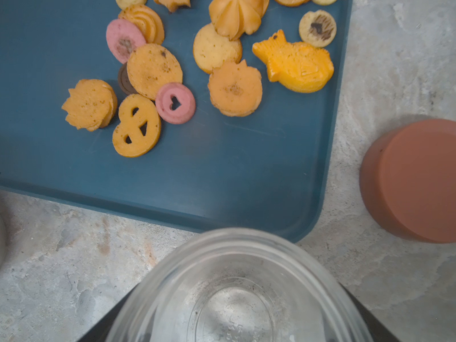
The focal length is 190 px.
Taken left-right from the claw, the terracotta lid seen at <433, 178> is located 14 cm to the right.
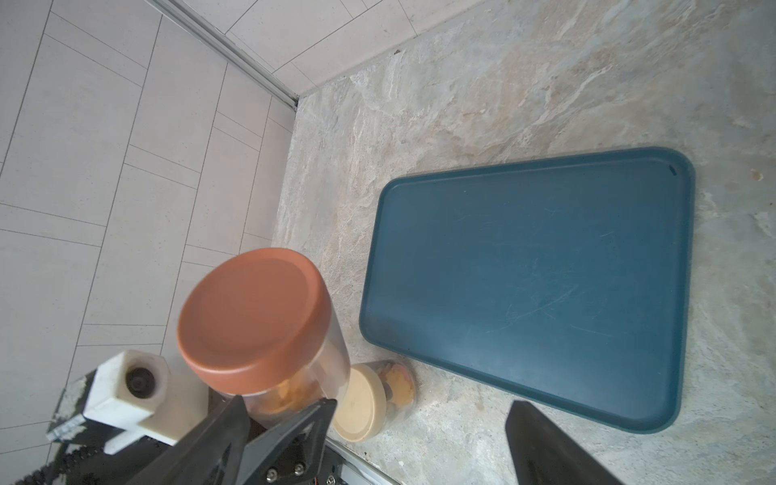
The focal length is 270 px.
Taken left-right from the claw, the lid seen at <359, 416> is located 2 cm to the left.
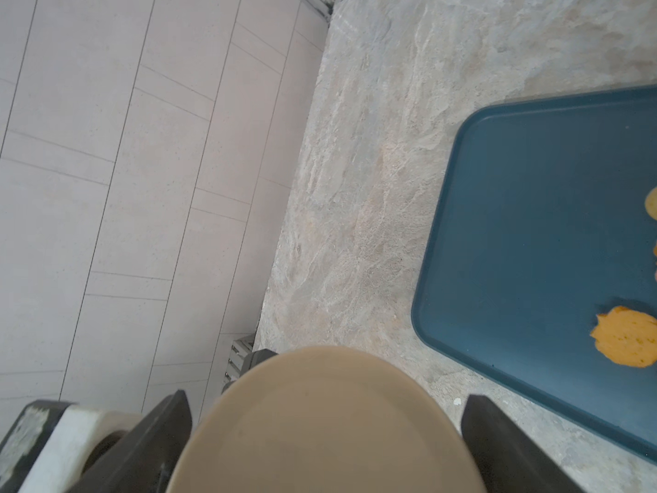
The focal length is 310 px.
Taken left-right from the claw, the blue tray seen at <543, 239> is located 22 cm to the right.
